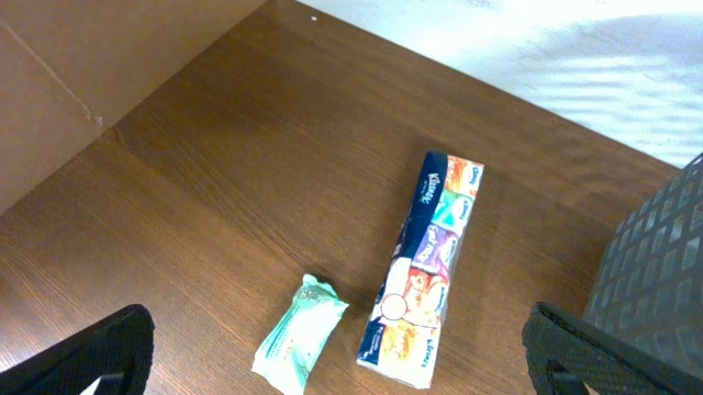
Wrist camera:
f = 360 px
Q1. Sideways, where's the pale green wipes packet compared to the fingertips?
A) left by 6.6 cm
B) right by 6.6 cm
A1. A

Q2. If the end effector should aim straight at the long colourful tissue pack @ 399,347, what in-plane move is needed?
A) left by 4.6 cm, up by 21.3 cm
B) left by 4.6 cm, down by 21.3 cm
C) right by 4.6 cm, down by 21.3 cm
D) right by 4.6 cm, up by 21.3 cm
A2. C

Q3. What distance is the pale green wipes packet from the camera at?
A) 21.9 cm
B) 63.3 cm
C) 37.2 cm
A3. C

Q4. Approach-axis distance from fingertips to the long colourful tissue pack @ 399,347, please.
A) 17.9 cm
B) 26.1 cm
A4. A

Q5. What vertical jog, in the gripper's own frame, puts the fingertips in line with the pale green wipes packet?
A) up by 23.4 cm
B) down by 23.4 cm
A5. B

